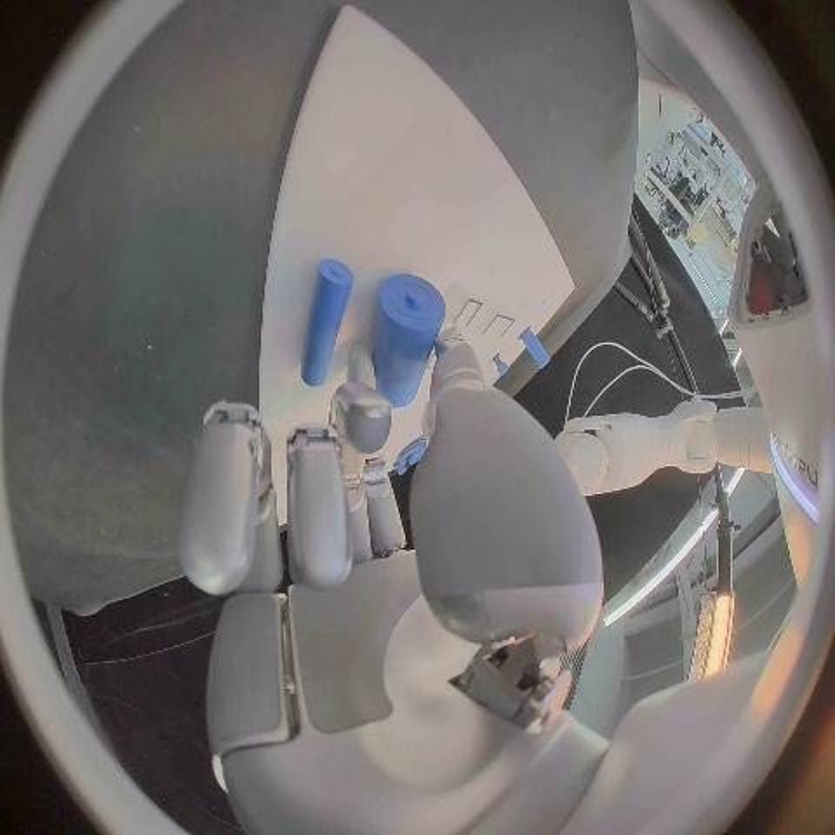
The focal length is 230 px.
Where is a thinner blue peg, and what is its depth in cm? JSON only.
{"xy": [327, 320], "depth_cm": 8.6}
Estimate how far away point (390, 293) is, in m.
0.102
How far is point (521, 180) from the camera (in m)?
0.097
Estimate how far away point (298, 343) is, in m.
0.103
